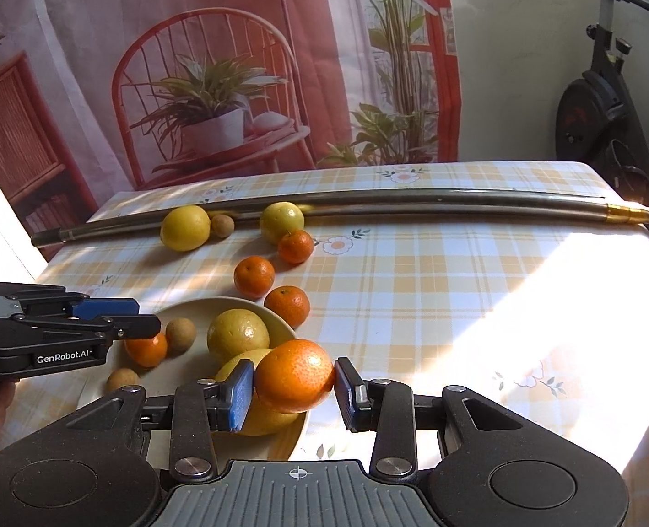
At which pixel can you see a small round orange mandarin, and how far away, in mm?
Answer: (294, 375), 126 mm
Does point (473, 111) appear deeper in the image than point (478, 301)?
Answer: Yes.
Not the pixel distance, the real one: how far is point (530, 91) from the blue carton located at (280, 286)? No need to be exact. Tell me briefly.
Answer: The camera can't see the blue carton from here.
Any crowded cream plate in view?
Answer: Yes.
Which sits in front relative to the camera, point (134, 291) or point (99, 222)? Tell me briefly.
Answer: It looks like point (134, 291) is nearer.
